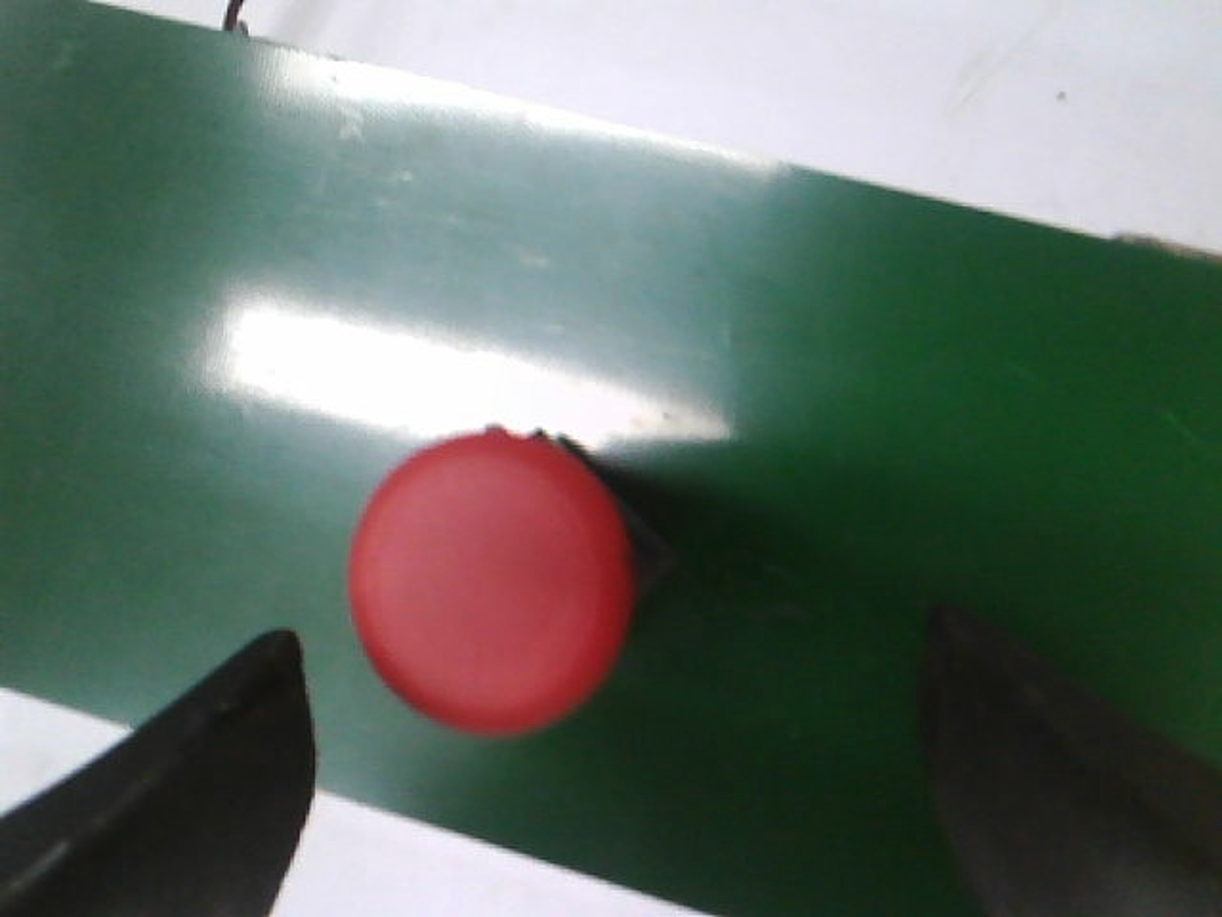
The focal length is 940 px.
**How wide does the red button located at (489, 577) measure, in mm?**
38 millimetres

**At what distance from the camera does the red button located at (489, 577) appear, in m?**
0.123 metres

